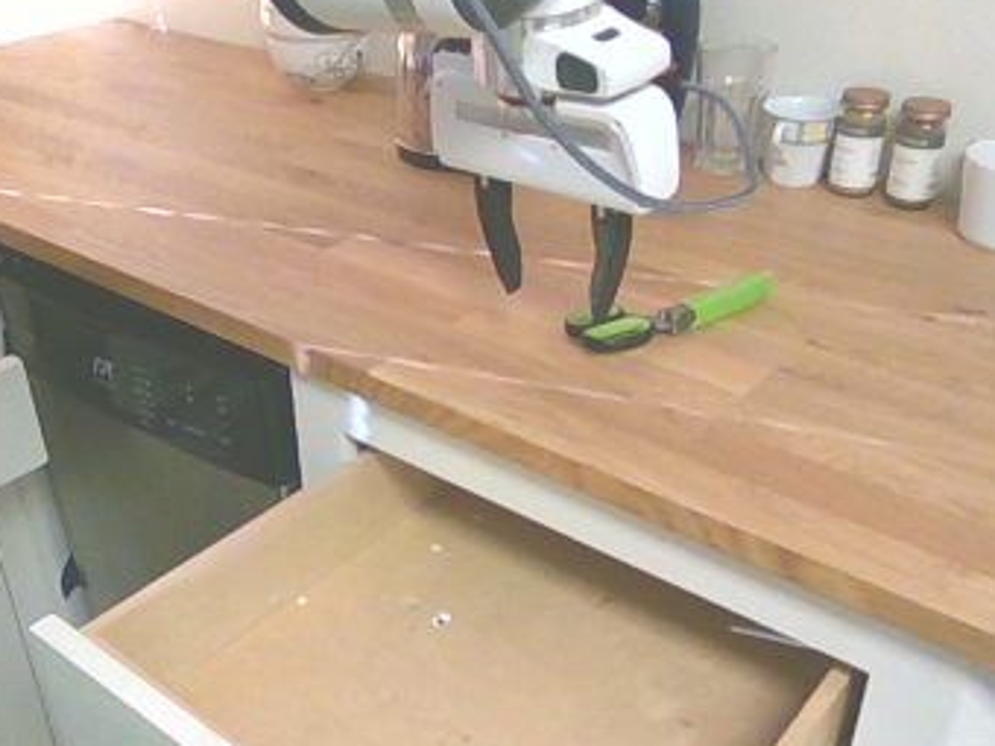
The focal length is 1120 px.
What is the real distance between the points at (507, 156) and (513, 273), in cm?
10.4
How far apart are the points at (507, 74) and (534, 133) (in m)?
0.054
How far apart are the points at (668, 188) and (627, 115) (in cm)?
6.1
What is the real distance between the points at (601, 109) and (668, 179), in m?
0.065
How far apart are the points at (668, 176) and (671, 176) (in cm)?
0.3
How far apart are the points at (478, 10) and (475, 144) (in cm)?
19.3
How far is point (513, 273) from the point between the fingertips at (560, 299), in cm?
4.3
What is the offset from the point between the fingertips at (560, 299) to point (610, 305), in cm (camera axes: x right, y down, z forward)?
3.2, 0.8, -3.6
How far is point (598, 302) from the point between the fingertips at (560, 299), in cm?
5.0
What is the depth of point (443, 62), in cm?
80.9
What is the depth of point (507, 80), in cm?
72.0
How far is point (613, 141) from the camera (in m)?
0.714
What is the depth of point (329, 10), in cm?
66.2
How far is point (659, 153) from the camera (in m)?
0.709
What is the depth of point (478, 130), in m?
0.796
